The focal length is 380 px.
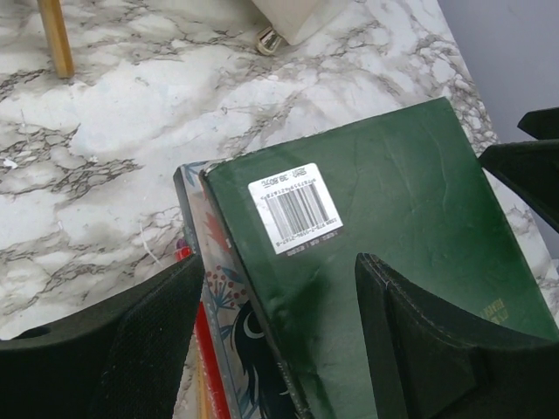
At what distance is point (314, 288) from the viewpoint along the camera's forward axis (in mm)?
157

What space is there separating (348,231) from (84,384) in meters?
0.124

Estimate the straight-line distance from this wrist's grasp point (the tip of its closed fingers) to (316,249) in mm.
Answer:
21

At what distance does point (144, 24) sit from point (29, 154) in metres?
0.166

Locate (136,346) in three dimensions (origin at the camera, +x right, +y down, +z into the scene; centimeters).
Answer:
(-3.2, 3.1, 8.7)

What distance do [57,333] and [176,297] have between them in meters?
0.044

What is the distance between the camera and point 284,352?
0.147m

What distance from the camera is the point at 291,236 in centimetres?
15.9

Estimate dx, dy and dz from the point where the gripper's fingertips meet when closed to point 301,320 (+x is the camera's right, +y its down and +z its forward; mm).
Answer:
(9, 25, 3)

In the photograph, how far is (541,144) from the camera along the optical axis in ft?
0.614

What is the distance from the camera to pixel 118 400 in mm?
78

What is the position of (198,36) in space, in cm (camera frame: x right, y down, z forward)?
(-8.3, -17.8, 39.4)

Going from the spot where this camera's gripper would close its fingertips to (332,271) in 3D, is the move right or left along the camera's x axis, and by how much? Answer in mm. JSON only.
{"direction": "right", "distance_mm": 23}

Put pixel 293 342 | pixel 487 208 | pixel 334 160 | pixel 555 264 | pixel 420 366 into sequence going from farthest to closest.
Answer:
1. pixel 555 264
2. pixel 487 208
3. pixel 334 160
4. pixel 293 342
5. pixel 420 366

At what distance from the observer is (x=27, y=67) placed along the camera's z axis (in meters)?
0.312

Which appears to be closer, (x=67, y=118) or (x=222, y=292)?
(x=222, y=292)

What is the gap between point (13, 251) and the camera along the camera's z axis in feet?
0.901

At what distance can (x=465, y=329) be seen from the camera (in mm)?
72

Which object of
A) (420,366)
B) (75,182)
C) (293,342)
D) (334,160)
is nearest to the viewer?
(420,366)

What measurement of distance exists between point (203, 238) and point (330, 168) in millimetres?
69

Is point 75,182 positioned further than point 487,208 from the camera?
Yes

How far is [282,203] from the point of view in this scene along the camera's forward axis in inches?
6.36

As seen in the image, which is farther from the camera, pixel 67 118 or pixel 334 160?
pixel 67 118

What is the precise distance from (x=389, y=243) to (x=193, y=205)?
0.315ft

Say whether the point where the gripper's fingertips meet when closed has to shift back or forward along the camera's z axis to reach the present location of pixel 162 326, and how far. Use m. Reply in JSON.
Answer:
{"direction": "back", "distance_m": 0.046}

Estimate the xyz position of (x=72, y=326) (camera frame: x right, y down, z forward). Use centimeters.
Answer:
(-4.3, 2.4, 8.0)

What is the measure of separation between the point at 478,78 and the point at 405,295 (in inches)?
26.88
